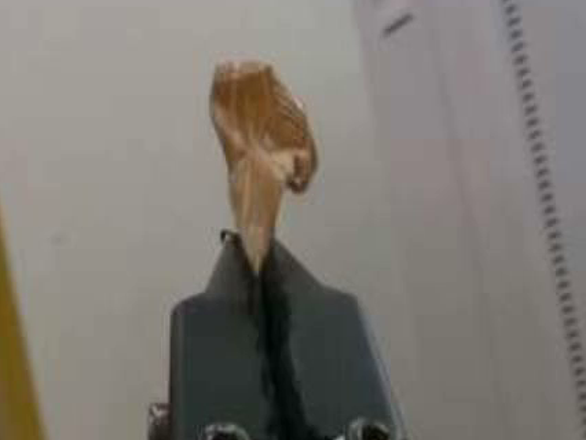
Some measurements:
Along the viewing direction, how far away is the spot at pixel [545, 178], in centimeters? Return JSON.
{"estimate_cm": 103.5}
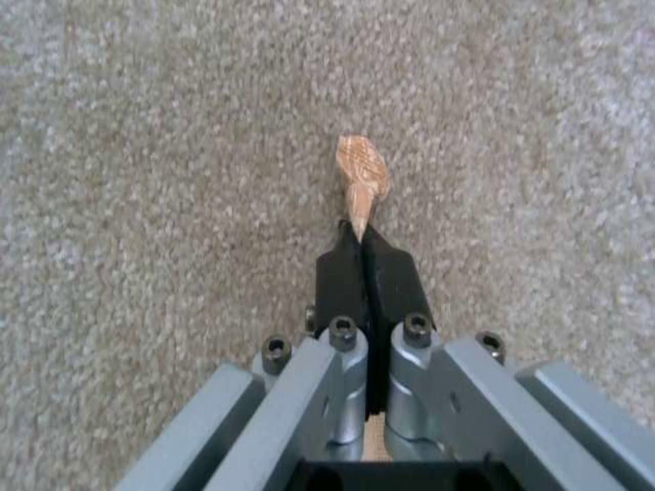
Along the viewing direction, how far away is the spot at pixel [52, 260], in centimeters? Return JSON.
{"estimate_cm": 12.3}
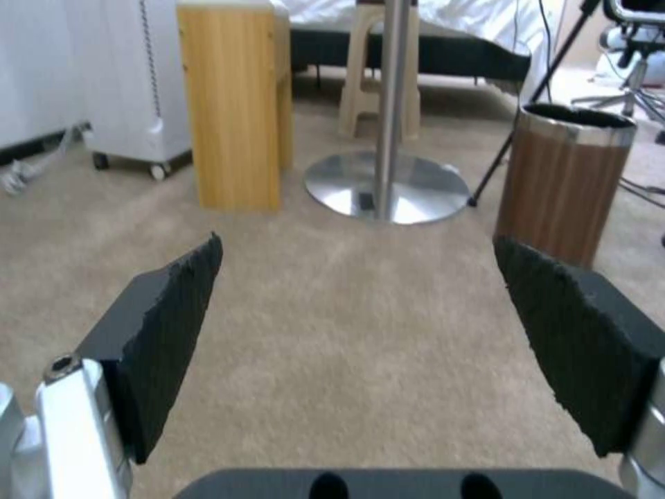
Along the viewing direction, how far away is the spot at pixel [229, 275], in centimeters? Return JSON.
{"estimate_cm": 79.0}
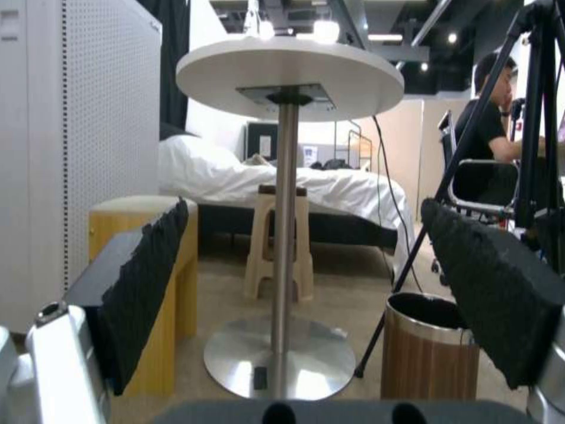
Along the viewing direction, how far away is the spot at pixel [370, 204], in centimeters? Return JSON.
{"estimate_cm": 216.1}
